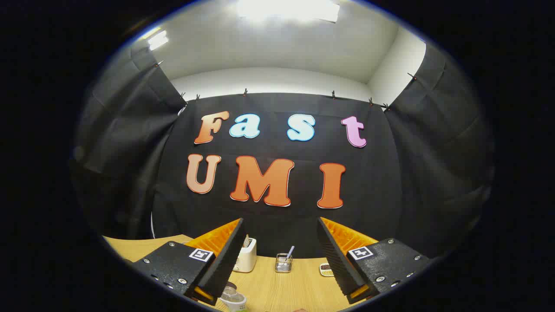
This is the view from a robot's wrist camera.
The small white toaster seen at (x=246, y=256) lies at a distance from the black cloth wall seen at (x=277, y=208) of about 34.2 cm.
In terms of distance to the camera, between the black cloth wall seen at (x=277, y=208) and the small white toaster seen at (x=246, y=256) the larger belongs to the black cloth wall.
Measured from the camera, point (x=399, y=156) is 74.0 cm away.
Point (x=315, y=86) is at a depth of 157.2 cm.
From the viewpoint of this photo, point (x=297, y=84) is 156.8 cm away.
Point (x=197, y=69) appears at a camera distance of 168.0 cm.
